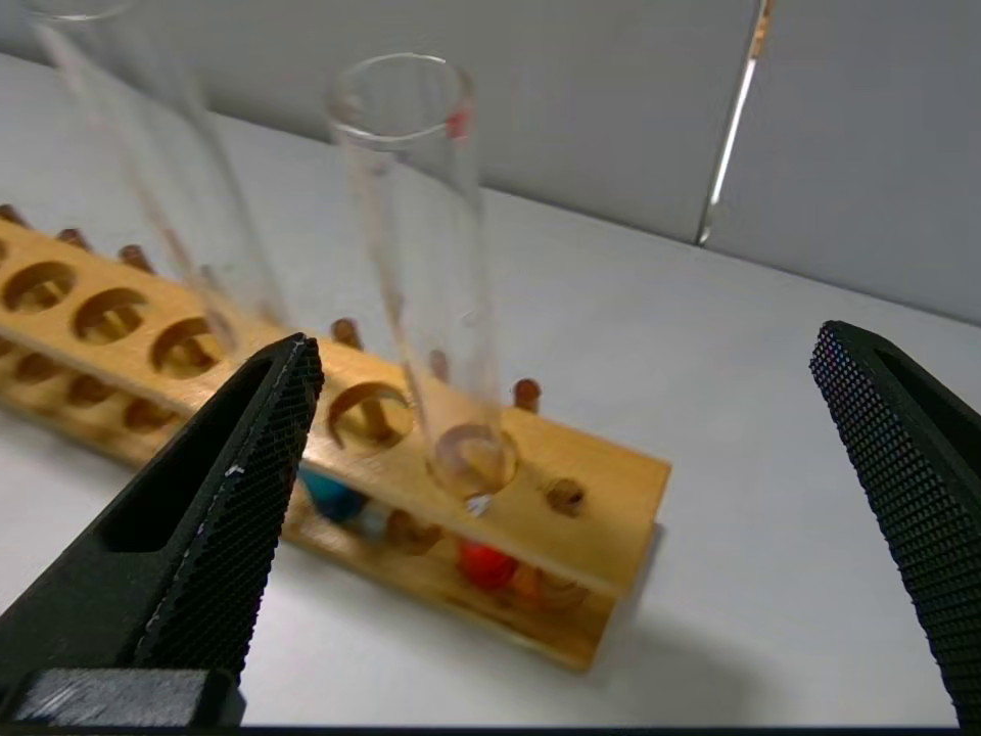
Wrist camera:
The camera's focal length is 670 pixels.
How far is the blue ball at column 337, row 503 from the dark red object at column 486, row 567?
approximately 5.6 cm
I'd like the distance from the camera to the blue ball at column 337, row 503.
approximately 22.7 cm
